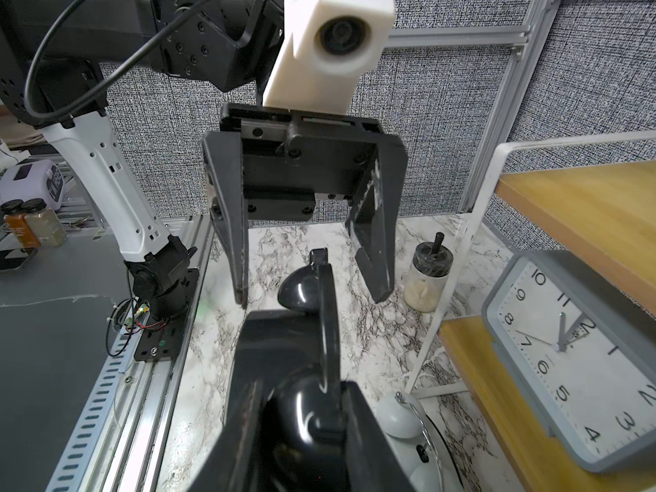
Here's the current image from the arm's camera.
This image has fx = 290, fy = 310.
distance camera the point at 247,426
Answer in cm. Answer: about 7.4 cm
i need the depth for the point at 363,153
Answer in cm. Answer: about 17.1 cm
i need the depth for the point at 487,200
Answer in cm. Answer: about 24.3 cm
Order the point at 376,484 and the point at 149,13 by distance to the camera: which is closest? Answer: the point at 376,484
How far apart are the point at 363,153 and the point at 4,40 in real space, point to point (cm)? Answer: about 35.4 cm
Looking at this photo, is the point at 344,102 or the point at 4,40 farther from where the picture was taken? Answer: the point at 4,40
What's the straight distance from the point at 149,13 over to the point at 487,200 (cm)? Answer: about 30.7 cm
